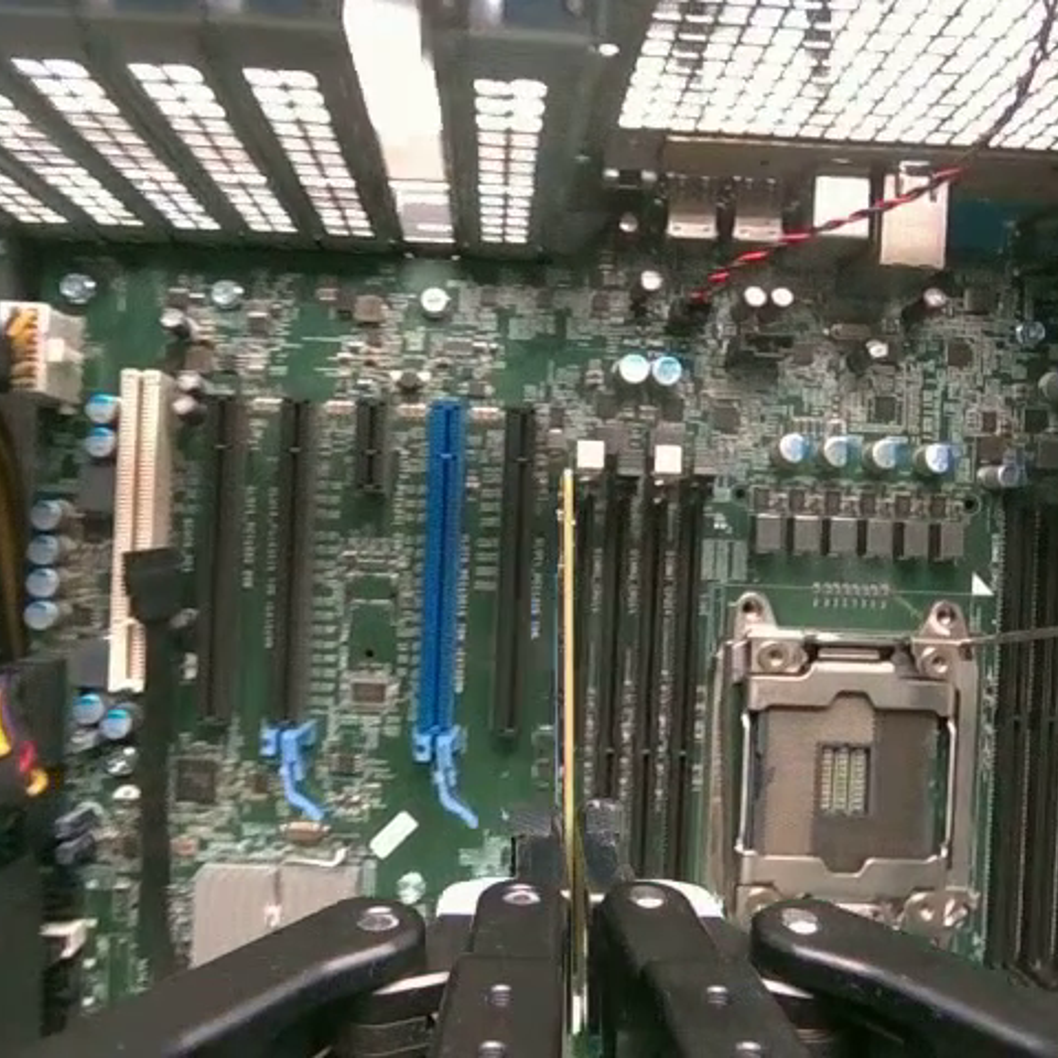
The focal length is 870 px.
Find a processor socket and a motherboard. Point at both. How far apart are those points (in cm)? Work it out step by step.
Processor socket: pixel (843, 761), depth ≈ 24.5 cm
Motherboard: pixel (360, 395), depth ≈ 24.4 cm
Offset across the image ≈ 17.1 cm
Depth offset = 24.5 - 24.4 = 0.1 cm
Total distance = sqrt(offset across the image^2 + depth offset^2) = sqrt(17.1^2 + 0.1^2) = 17.1 cm
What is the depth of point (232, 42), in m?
0.14
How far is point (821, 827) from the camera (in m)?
0.24
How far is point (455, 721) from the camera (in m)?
0.24
